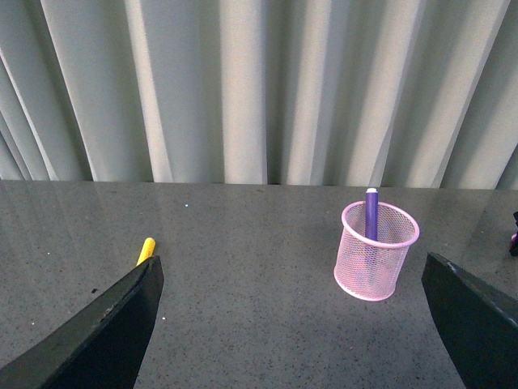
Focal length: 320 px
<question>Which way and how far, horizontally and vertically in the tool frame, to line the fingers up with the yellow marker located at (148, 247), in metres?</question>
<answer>Move the gripper 0.168 m to the left and 0.223 m down.</answer>
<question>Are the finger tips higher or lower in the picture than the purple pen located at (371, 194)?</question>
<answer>The finger tips are lower in the picture.</answer>
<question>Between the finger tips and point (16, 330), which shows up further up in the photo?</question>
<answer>In the photo, the finger tips appear further up.</answer>
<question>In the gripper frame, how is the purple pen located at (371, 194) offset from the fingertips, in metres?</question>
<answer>Using the gripper's own axes, the move from the fingertips to the purple pen located at (371, 194) is 0.133 m to the right, 0.130 m down and 0.278 m forward.</answer>
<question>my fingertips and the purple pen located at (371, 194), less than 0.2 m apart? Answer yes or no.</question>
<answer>no</answer>
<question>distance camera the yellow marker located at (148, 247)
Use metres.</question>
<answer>That's 0.465 m.</answer>
